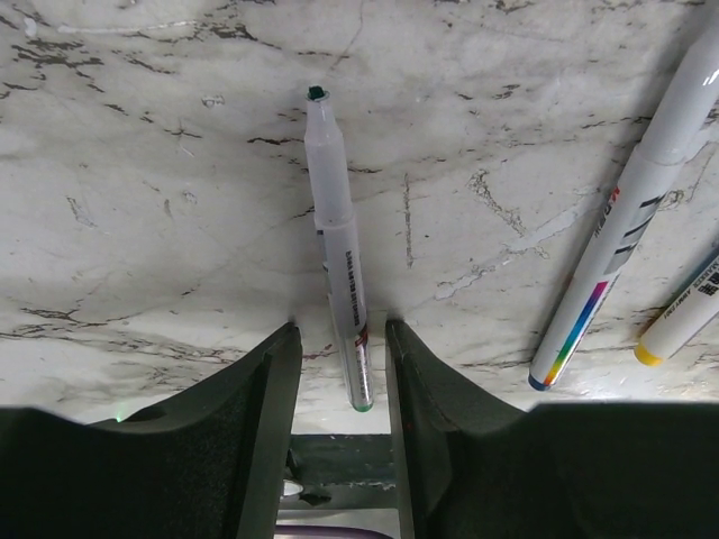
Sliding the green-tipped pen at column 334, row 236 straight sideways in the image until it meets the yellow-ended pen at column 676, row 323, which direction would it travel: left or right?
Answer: Right
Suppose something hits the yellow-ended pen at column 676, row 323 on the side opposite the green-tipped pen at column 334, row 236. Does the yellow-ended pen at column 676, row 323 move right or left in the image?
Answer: Left
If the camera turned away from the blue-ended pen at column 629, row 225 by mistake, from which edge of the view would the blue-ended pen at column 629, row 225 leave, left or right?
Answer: Right
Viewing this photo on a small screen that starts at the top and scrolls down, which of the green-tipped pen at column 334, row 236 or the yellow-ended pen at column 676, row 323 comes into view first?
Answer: The green-tipped pen
